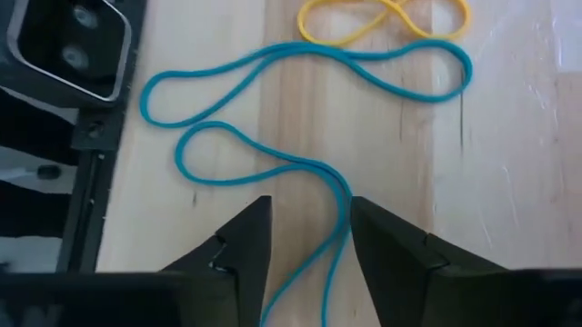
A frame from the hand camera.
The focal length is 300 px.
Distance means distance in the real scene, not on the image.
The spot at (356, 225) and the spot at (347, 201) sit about 0.02 meters from each other.
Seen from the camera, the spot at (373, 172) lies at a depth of 0.12 meters.
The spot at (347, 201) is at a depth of 0.12 meters.
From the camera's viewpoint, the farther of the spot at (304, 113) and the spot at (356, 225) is the spot at (304, 113).
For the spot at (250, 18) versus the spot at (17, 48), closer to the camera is the spot at (17, 48).
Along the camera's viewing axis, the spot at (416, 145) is 0.12 meters out.
